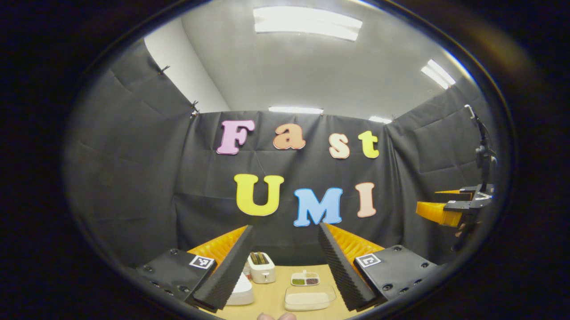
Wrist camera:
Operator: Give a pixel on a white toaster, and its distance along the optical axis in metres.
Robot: (262, 268), 0.55 m
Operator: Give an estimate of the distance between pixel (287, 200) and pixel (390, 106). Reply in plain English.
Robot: roughly 3.34 m
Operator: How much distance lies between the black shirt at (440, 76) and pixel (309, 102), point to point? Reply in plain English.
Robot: There isn't a black shirt in this view.
